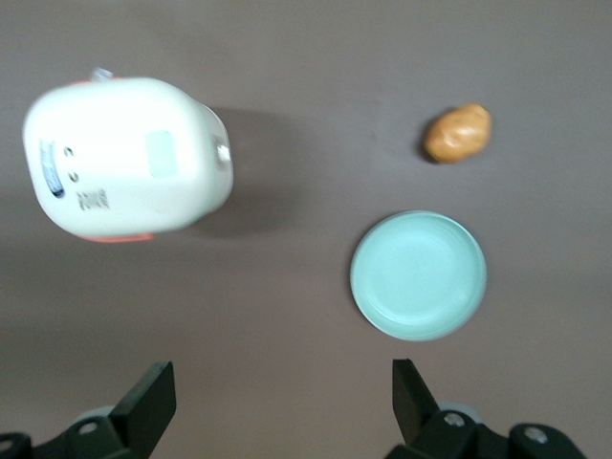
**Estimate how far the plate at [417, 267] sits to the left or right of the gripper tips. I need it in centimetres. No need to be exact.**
Right 17 centimetres

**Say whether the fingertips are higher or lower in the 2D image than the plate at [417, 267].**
Lower

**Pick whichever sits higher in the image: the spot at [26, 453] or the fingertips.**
The fingertips

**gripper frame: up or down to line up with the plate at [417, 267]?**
Down

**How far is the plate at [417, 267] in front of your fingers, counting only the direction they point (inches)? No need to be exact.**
16 inches

